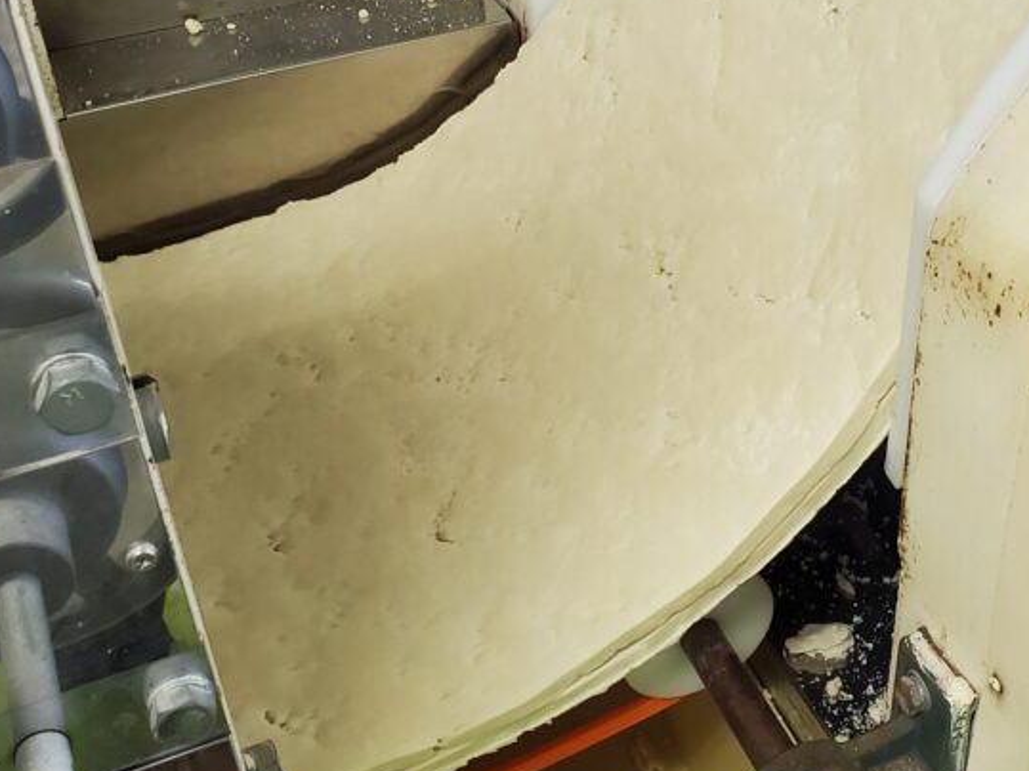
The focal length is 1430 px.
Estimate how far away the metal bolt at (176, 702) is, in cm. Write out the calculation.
Endpoints: (169, 656), (197, 728)
Physical span ≈ 2.5 cm
Apparent span = sqrt((197 - 169)^2 + (728 - 656)^2) = 77 px
Distance = focal length * physical span / apparent span = 1430 * 2.5 / 77 = 46.4 cm
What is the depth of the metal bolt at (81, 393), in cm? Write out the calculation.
Endpoints: (32, 393), (120, 393)
Physical span ≈ 2.4 cm
Apparent span = 120 - 32 = 88 px
Distance = focal length * physical span / apparent span = 1430 * 2.4 / 88 = 39.0 cm
